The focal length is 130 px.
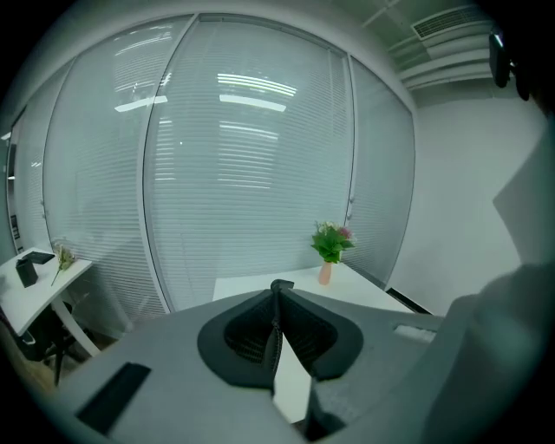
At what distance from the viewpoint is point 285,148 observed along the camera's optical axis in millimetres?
599

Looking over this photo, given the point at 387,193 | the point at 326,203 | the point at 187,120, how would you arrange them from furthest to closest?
the point at 387,193 > the point at 326,203 > the point at 187,120

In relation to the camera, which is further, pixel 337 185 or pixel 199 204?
pixel 337 185

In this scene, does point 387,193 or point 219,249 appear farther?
point 387,193

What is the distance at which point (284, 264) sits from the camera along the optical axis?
0.732 metres

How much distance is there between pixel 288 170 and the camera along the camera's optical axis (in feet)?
2.058

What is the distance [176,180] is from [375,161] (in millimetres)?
1262

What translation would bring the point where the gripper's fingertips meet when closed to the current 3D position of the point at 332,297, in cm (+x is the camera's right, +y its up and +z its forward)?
(24.0, -29.5, 41.7)

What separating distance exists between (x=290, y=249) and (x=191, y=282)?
58.0cm

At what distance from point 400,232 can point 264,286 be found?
1.567 metres

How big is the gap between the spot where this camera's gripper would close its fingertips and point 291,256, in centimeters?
64.7

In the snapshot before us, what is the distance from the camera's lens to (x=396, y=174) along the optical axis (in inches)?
37.00

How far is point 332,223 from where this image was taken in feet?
2.126

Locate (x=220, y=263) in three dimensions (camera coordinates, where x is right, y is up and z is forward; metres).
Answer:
(-0.295, -0.216, 0.622)

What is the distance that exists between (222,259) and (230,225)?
18.3 centimetres

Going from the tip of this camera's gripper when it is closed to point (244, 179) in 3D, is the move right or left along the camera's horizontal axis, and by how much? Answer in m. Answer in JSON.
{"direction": "left", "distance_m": 0.161}

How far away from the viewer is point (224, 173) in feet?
1.787

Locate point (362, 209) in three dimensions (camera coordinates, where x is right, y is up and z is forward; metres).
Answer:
(0.613, 0.085, 0.852)

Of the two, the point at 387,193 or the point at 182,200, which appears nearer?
the point at 182,200

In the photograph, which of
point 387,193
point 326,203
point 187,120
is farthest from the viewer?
point 387,193

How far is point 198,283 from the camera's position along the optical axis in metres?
0.608

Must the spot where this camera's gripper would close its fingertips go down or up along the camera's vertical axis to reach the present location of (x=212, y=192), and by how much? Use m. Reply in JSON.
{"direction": "up", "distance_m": 0.181}

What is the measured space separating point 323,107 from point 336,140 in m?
0.209

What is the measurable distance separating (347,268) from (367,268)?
1.590 ft

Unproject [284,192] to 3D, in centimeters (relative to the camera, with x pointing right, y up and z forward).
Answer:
(2.8, 14.6, 64.5)

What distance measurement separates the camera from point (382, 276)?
1.227m

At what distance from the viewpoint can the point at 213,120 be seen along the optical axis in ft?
1.554
